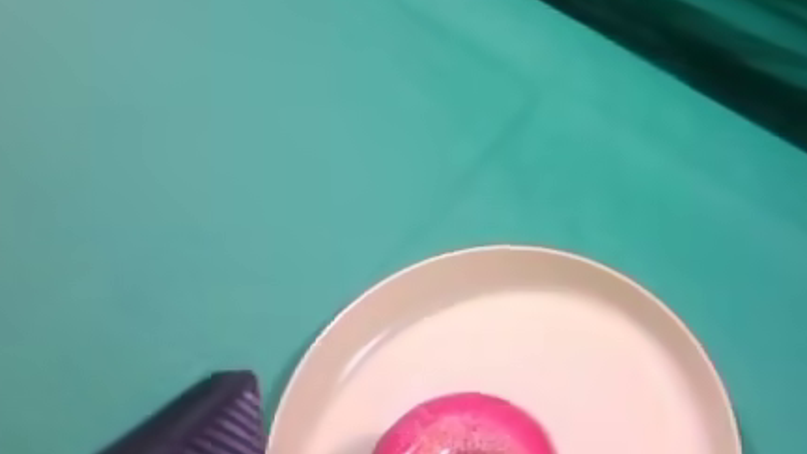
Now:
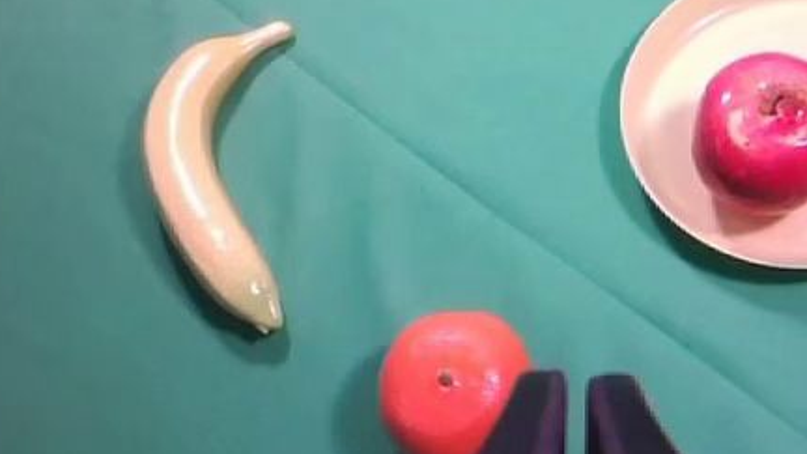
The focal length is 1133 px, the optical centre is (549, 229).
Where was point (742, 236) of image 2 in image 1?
out of view
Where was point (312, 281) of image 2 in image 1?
out of view
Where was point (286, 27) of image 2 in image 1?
out of view
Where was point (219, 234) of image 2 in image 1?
out of view
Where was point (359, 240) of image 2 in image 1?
out of view
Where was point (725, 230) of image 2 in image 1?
out of view
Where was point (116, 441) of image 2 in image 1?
out of view
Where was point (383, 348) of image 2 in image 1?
out of view
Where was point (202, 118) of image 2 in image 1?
out of view
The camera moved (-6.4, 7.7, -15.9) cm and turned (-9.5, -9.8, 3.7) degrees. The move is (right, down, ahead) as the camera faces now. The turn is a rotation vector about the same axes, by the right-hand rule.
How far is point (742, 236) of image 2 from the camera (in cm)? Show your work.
Match in image 1: out of view, so can't triangulate
Depth by eye ~ 50.5 cm
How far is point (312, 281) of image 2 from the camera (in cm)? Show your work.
Match in image 1: out of view, so can't triangulate
Depth by eye ~ 52.5 cm
